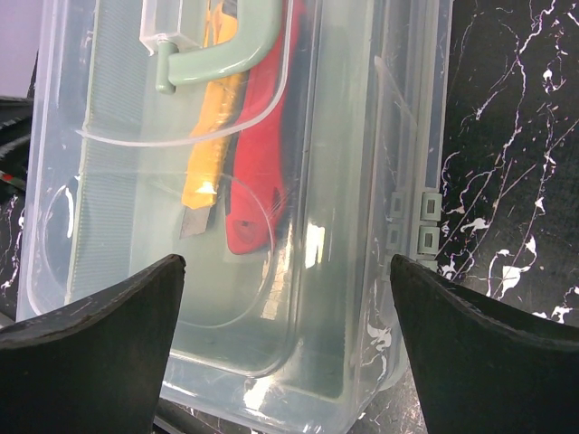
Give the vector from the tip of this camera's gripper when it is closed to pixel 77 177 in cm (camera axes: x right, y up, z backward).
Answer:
(-13.1, 4.6, -6.7)

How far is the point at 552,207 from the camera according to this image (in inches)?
10.88

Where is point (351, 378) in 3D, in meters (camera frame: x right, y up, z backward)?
(0.024, -0.065, -0.146)

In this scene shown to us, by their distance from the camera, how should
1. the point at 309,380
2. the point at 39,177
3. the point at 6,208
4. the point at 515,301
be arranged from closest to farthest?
the point at 309,380
the point at 39,177
the point at 515,301
the point at 6,208

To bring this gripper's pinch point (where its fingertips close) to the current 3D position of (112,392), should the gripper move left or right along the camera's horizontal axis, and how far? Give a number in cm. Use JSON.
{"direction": "left", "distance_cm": 4.4}

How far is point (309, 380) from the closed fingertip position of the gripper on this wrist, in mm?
50

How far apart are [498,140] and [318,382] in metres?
0.25

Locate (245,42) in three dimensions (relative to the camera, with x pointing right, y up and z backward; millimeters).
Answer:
(-19, 72, -143)

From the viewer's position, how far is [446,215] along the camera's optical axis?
0.30m

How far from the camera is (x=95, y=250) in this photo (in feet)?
0.75

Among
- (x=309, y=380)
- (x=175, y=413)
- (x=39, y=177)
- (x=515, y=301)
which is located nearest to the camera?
(x=309, y=380)

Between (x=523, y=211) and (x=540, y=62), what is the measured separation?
12.1 centimetres

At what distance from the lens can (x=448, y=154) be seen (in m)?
0.31

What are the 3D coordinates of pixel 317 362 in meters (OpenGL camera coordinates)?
(0.011, -0.060, -0.150)

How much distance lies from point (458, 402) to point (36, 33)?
2.377 feet

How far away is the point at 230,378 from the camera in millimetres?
162

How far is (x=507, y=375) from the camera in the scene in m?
0.07

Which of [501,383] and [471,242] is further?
[471,242]

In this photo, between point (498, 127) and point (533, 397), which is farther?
point (498, 127)

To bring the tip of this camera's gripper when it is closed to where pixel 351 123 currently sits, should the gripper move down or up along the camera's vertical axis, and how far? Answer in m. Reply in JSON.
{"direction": "up", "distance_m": 0.058}

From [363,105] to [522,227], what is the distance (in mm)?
223

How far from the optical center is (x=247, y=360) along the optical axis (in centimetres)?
16.7

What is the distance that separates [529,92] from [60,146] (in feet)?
1.13

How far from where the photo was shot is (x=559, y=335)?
6.9 centimetres

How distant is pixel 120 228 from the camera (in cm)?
24.6

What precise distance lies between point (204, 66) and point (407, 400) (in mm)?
308
